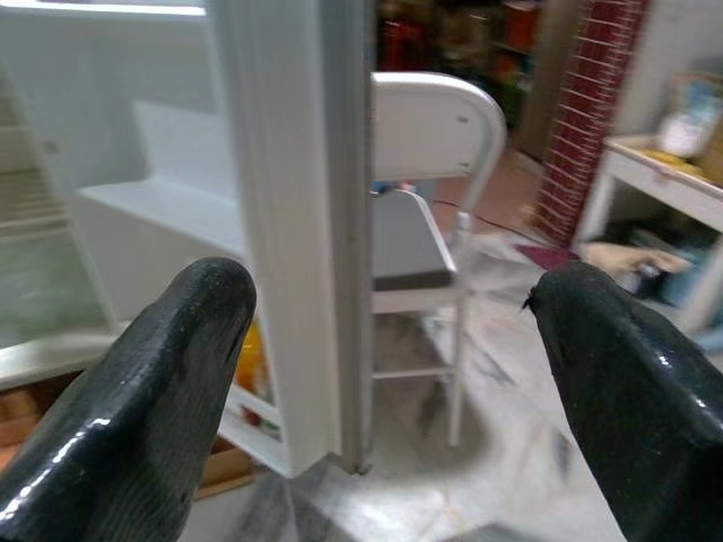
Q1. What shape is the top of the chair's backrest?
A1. The top of the backrest has rounded corners.

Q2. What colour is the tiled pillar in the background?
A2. Dark red with pale lines

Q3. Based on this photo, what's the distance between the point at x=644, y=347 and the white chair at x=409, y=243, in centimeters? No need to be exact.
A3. Best guess: 81 cm.

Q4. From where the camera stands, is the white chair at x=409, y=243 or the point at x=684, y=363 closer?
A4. The point at x=684, y=363, by the look of it.

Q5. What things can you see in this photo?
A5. Open fridge, folding chair, tiled pillar, table, marble-look floor, black gripper fingers

